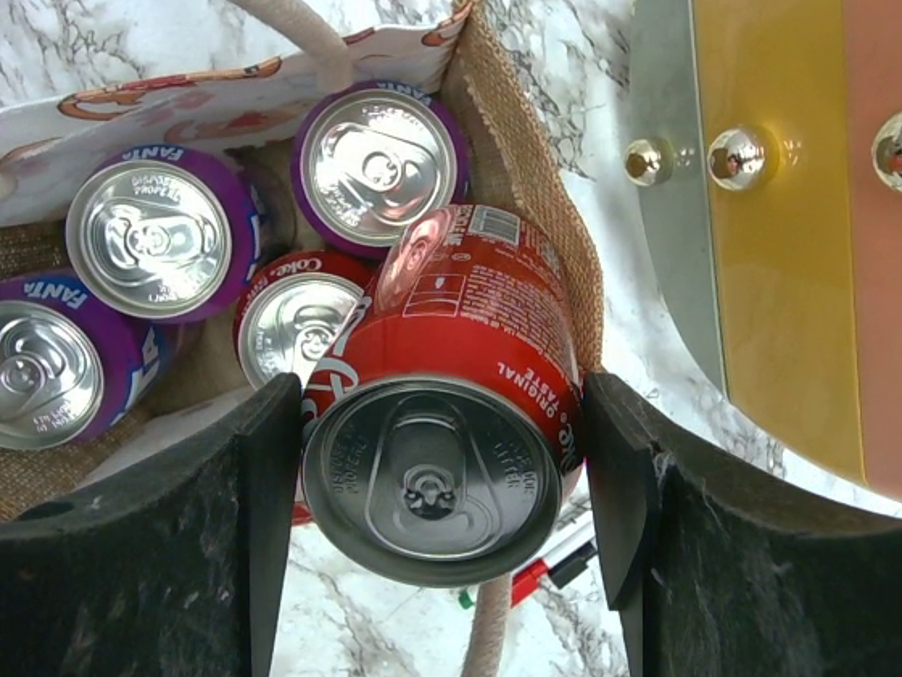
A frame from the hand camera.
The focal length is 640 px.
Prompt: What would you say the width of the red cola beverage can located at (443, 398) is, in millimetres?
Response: about 58 mm

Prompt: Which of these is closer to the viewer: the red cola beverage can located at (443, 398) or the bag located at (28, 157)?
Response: the red cola beverage can

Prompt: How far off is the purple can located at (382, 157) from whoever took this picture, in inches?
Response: about 8.7 in

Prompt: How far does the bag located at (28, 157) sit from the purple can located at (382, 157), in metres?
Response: about 0.113 m

